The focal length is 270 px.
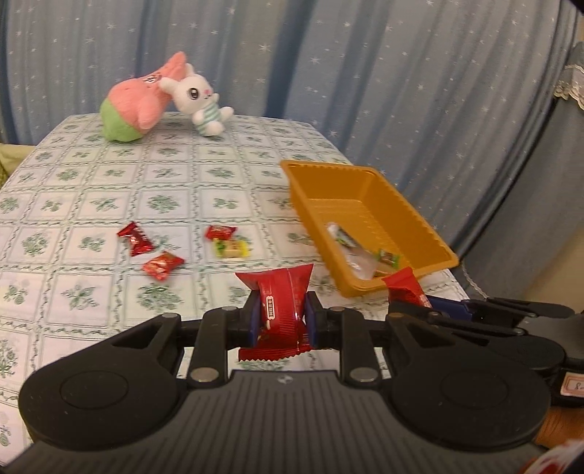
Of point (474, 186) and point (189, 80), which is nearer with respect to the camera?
point (189, 80)

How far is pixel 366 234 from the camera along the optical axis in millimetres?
462

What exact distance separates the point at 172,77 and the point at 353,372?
25.16 inches

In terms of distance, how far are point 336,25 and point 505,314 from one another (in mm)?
881

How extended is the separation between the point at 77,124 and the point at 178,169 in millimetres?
413

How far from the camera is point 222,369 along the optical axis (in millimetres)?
63

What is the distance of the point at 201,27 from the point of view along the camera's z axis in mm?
651

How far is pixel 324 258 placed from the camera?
379mm

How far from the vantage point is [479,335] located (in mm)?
113

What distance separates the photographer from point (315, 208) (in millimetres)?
483

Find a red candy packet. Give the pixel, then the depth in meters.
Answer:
(279, 310), 0.135 meters

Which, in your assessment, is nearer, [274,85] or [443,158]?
[274,85]

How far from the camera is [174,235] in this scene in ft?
1.17

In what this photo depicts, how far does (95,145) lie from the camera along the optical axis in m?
0.48

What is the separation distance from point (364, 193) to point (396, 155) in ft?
1.77

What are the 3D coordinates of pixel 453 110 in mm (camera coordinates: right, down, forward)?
(699, -499, 893)

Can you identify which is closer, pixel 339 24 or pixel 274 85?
pixel 339 24

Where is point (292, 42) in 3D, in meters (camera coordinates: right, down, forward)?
(0.027, -0.612, 0.732)
